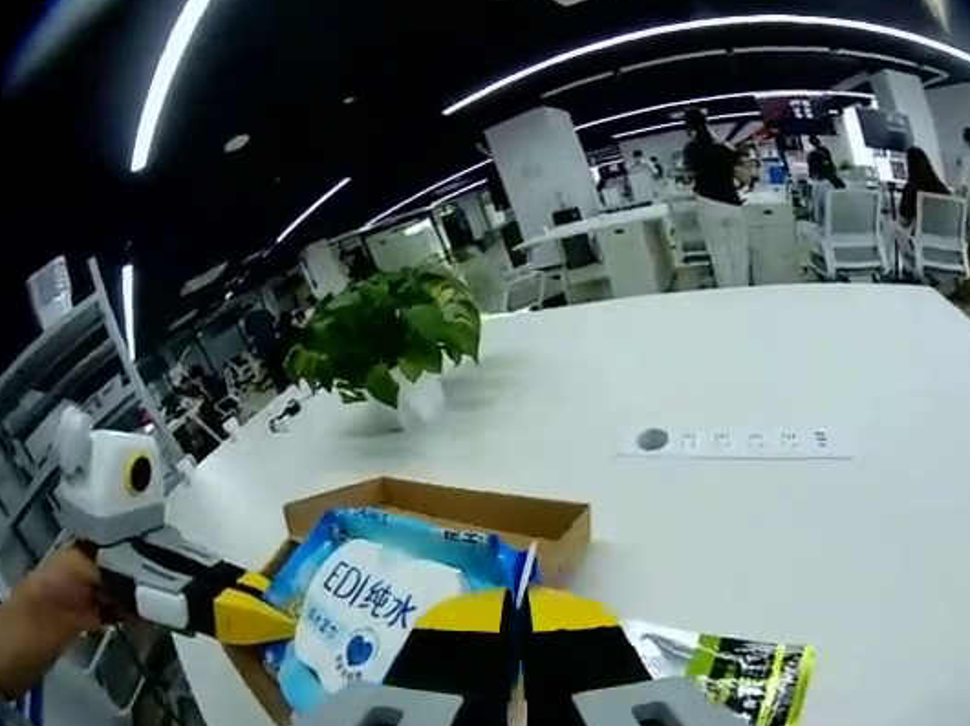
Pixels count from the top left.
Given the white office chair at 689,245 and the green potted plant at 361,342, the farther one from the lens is the white office chair.
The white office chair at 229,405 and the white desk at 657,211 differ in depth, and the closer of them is the white desk.
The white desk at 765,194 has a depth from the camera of 2.32 metres.
